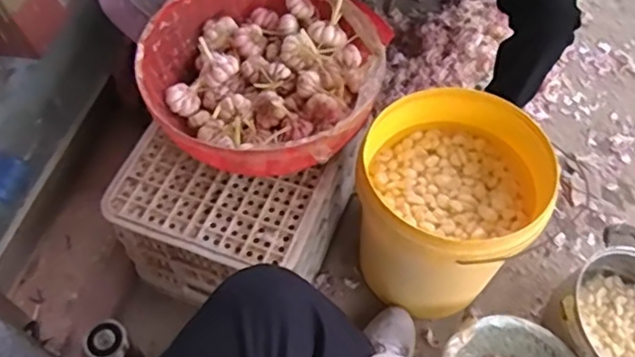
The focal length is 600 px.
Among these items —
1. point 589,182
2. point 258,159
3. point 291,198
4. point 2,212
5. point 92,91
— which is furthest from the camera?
point 589,182

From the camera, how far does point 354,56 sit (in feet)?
4.000

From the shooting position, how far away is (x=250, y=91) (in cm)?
118.5

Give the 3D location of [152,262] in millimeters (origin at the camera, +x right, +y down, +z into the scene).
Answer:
(-345, 176, 1261)

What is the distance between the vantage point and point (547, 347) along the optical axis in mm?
1246

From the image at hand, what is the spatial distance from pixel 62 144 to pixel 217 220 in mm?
473

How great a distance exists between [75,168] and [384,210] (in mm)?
752

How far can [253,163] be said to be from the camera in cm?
98.2

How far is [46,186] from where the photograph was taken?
129.9 centimetres

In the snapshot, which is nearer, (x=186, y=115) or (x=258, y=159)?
(x=258, y=159)

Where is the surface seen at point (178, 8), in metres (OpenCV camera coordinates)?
(-0.276, -0.337, 1.195)

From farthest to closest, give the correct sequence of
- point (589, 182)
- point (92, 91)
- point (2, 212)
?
1. point (589, 182)
2. point (92, 91)
3. point (2, 212)

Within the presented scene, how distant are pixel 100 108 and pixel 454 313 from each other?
940 millimetres

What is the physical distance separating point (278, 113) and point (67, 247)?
0.571 meters

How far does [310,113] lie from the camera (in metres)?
1.109

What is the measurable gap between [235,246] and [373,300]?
1.304 ft

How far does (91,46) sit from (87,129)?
0.626ft

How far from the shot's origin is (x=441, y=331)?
1.284 meters

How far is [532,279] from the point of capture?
144.4 cm

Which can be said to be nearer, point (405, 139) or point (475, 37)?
point (405, 139)

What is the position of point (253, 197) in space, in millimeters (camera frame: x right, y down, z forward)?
(-119, 36, 1120)

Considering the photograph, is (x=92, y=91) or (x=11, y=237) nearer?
(x=11, y=237)

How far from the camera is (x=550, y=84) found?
6.050 ft
